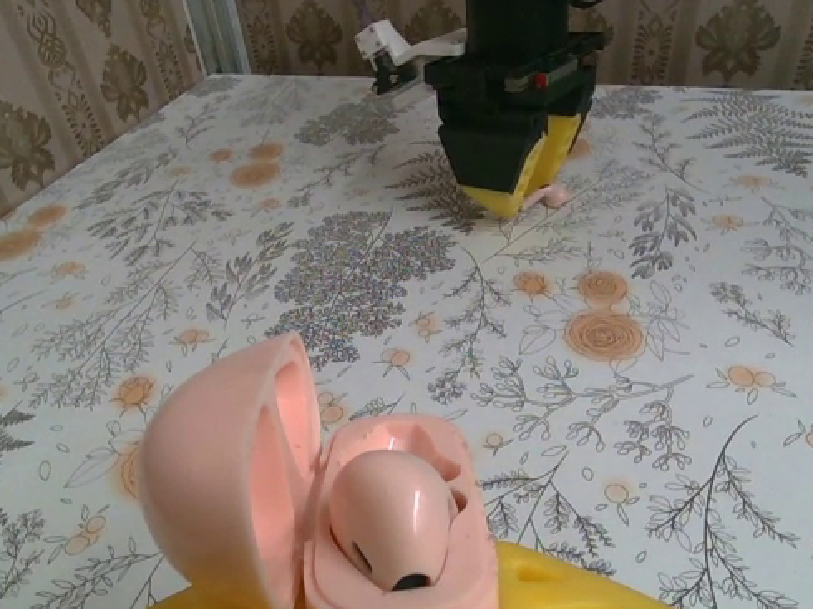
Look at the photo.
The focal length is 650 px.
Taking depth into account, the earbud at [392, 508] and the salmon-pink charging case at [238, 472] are 1.6 centimetres apart.
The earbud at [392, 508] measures 1.3 centimetres across.
